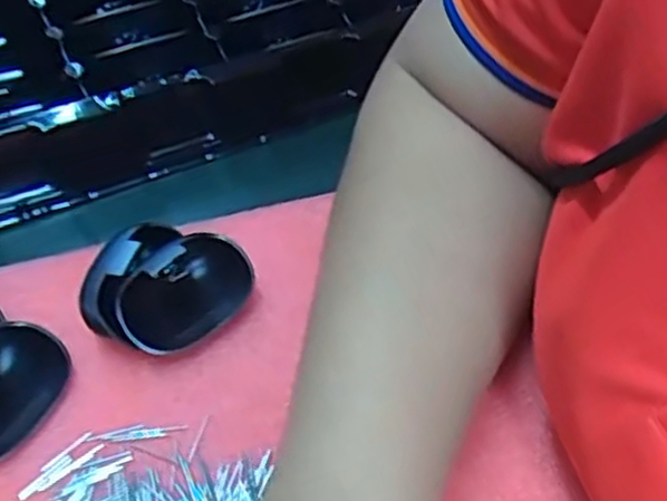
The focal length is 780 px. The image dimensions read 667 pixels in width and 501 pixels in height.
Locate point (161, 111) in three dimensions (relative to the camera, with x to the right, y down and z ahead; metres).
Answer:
(-0.081, -0.065, 0.406)

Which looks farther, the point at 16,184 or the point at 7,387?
the point at 16,184

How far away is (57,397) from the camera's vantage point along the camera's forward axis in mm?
325

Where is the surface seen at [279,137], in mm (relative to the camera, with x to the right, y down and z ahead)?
(-27, -59, 438)

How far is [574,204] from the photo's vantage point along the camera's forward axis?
24.1 cm

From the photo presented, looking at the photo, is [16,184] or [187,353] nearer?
[187,353]

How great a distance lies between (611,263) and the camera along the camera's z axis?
0.215 meters

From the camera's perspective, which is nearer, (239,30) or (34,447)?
(34,447)

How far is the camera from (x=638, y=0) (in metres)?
0.198

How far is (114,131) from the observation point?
40.1 centimetres

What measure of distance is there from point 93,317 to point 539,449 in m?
0.189

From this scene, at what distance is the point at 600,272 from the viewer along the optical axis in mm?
220

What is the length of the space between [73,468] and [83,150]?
159 millimetres

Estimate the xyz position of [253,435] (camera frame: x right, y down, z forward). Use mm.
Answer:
(-31, 74, 311)

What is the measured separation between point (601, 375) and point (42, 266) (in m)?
0.260

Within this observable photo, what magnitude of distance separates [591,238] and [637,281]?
2.4 cm

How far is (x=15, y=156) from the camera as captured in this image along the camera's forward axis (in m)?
0.389

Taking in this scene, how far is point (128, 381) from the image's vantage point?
1.094 ft

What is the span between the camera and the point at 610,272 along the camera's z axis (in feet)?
0.707

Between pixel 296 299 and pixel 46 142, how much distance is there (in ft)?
0.443

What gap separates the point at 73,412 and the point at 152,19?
0.742 feet
